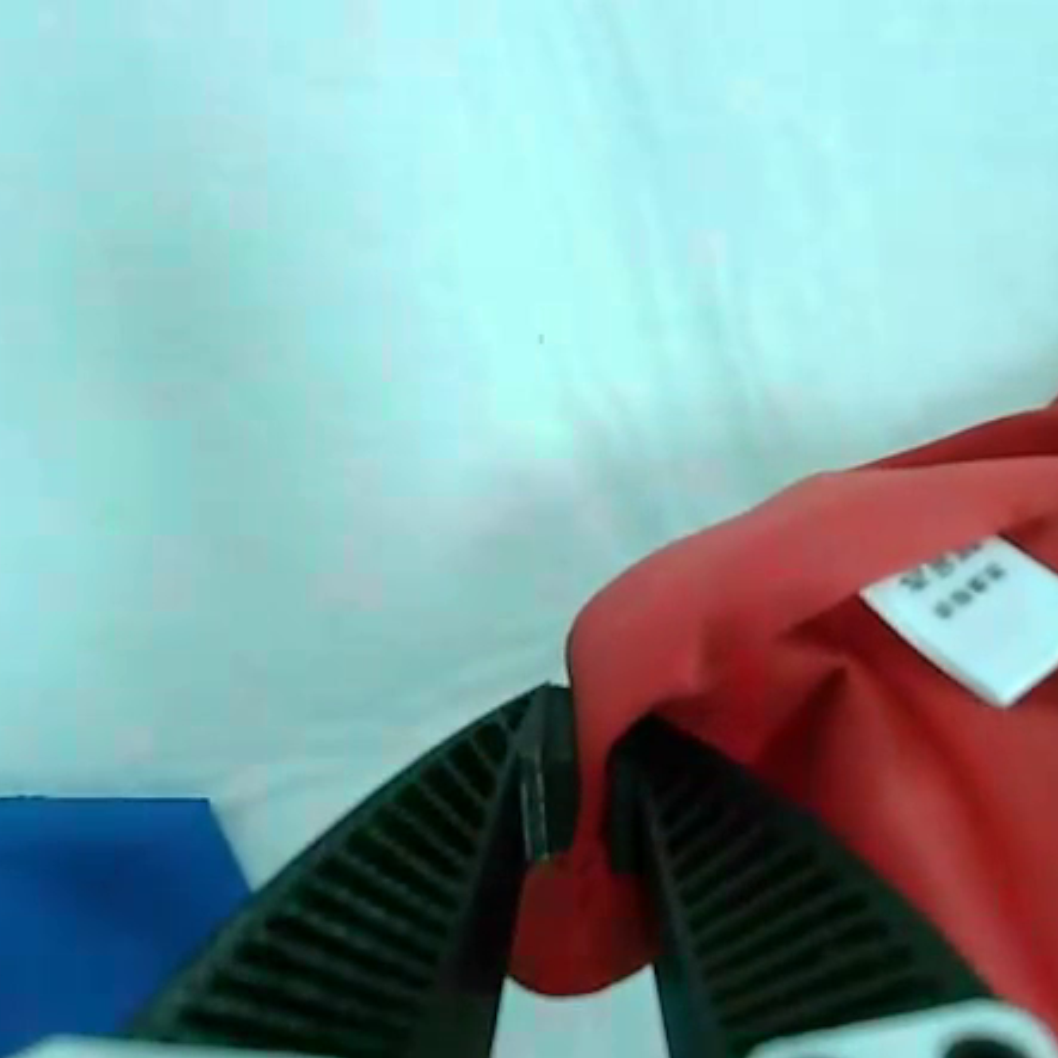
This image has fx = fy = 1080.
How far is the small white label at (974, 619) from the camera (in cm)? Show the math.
Real size ≈ 1.8 cm
Edge pixels: (939, 665), (1026, 552)
Size in pixels = √((1026 − 939)² + (665 − 552)²) = 143 px
Depth = focal length × real size ÷ size in pixels = 1080 × 1.8 ÷ 143 = 13.6 cm
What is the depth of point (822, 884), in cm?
9.5
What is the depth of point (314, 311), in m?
0.17
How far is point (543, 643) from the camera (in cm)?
16.9
